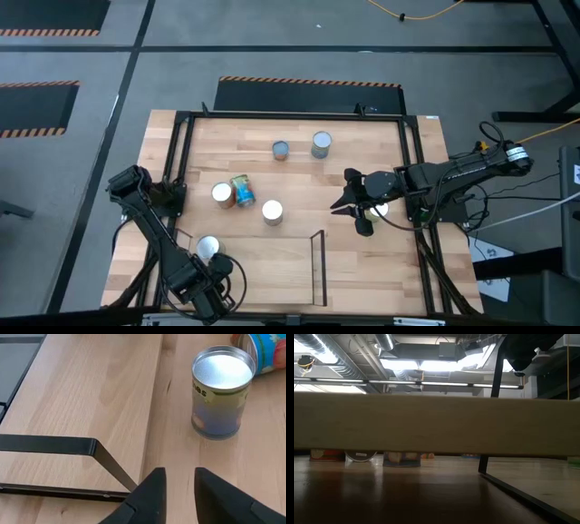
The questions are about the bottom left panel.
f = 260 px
The horizontal and vertical correction to target the silver-topped can at (222, 389) is 55 mm to the right and 8 mm up.
